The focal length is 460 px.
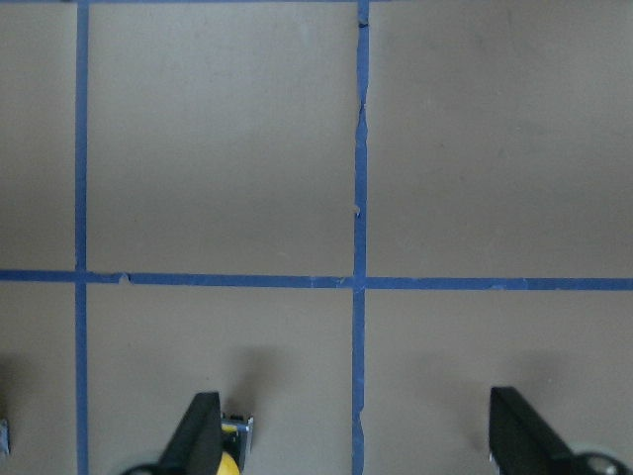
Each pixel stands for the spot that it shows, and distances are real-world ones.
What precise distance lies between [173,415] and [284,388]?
0.099m

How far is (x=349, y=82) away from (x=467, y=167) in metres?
0.121

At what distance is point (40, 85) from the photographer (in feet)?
1.307

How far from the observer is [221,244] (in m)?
0.392

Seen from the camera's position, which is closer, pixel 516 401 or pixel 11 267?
pixel 516 401

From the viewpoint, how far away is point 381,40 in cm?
38.4

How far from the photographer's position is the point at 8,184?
400 millimetres

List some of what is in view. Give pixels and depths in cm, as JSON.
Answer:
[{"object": "button", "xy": [233, 443], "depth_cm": 35.6}]

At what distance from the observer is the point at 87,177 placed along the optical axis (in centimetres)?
39.7

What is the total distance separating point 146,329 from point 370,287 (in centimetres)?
19.5

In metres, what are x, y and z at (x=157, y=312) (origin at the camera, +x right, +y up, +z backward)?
(-0.138, -0.064, -0.395)

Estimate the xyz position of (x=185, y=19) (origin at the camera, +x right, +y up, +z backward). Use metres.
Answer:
(-0.114, 0.186, -0.392)

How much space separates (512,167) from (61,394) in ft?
1.413

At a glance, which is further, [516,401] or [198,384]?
[198,384]

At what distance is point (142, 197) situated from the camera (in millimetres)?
395

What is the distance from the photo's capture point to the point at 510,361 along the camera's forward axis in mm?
380

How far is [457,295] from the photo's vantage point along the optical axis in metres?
0.382
